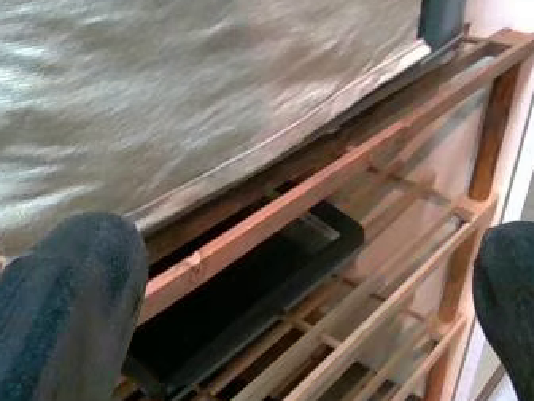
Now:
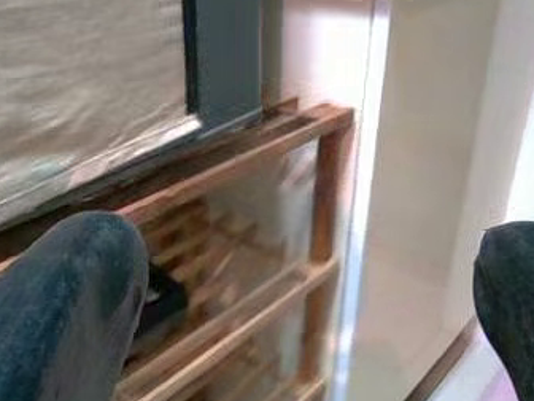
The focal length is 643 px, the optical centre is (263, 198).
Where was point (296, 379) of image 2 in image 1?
[439, 319]
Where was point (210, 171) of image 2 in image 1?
[431, 100]
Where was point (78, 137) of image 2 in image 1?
[342, 61]
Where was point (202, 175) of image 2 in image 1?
[427, 105]
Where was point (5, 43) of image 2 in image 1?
out of view
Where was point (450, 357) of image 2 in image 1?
out of view
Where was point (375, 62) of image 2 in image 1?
out of view
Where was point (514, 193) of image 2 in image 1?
out of view
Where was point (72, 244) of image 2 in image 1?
on the gripper
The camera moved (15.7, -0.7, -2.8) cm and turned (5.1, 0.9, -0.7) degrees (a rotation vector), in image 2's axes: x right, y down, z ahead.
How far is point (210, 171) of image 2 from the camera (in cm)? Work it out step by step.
Match in image 1: (431, 100)
Lens distortion: small
Corrected for the turn = (431, 100) rotated by (-5.1, -0.9, 0.7) degrees = (420, 160)
Parallax in x = 420 − 210 = 210 px
Pixels from centre = 420 − 263 = 157 px
Depth = (focal length × move right − pixels from centre × move ahead) ÷ parallax = (643 × 15.7 − 157 × (-2.8)) ÷ 210 = (10095.1 − (-439.6)) ÷ 210 = 10534.7 ÷ 210 = 50.2 cm
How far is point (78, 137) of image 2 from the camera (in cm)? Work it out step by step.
Match in image 1: (342, 61)
Lens distortion: small
Corrected for the turn = (342, 61) rotated by (-5.1, -0.9, 0.7) degrees = (332, 121)
Parallax in x = 332 − 78 = 254 px
Pixels from centre = 332 − 263 = 69 px
Depth = (focal length × move right − pixels from centre × move ahead) ÷ parallax = (643 × 15.7 − 69 × (-2.8)) ÷ 254 = (10095.1 − (-193.2)) ÷ 254 = 10288.3 ÷ 254 = 40.5 cm
